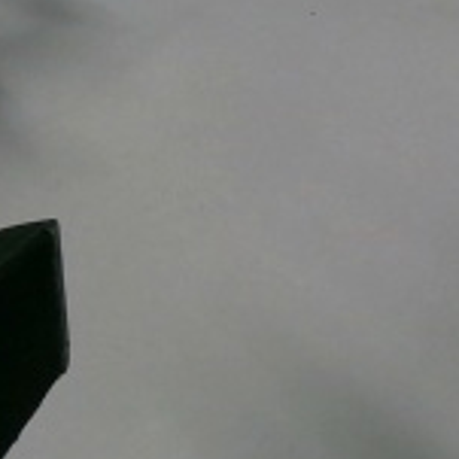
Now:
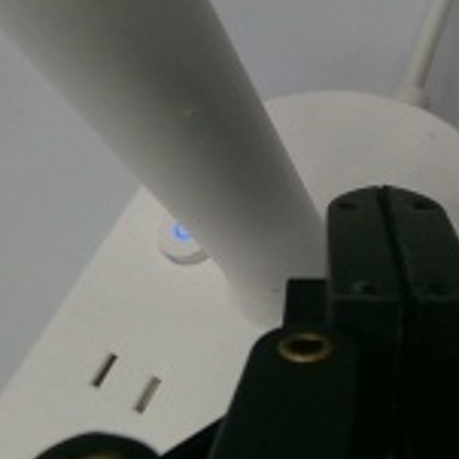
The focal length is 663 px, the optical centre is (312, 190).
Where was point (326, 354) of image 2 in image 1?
on the gripper
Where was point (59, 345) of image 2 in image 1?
out of view
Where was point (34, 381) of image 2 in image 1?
out of view
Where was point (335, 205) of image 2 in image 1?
out of view
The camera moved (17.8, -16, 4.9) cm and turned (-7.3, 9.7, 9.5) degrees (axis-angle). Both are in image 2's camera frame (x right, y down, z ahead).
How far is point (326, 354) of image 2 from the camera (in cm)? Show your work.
In image 1: it moves with the camera, so can't triangulate
Depth by eye ≈ 6.8 cm
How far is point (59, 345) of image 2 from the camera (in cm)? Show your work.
In image 1: out of view, so can't triangulate
Depth by eye ≈ 15.1 cm
